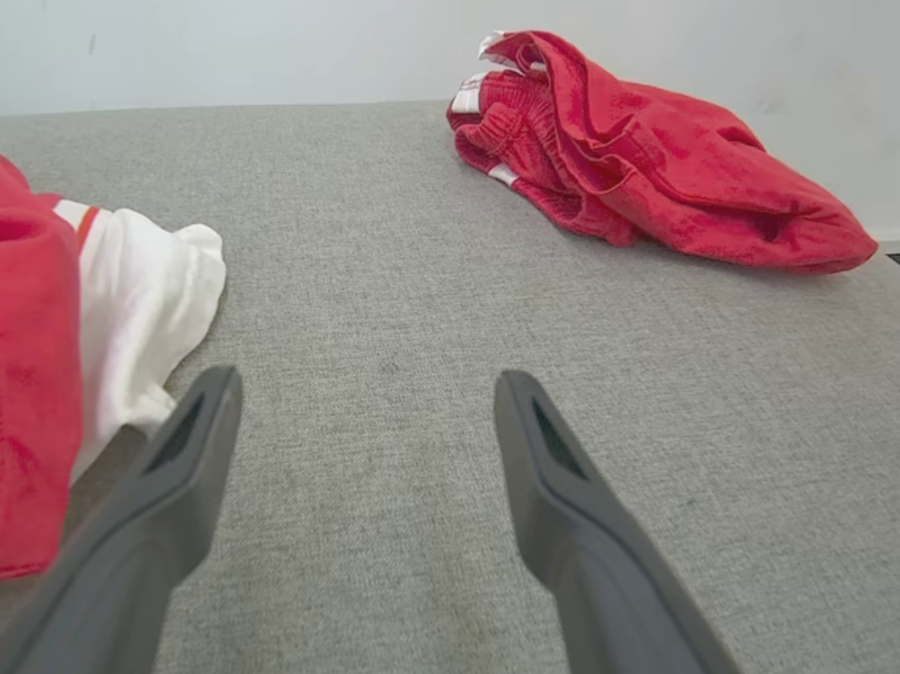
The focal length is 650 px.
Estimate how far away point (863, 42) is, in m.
0.712
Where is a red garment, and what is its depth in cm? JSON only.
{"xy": [631, 156], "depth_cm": 26.4}
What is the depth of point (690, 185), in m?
0.279
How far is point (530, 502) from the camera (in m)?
0.085
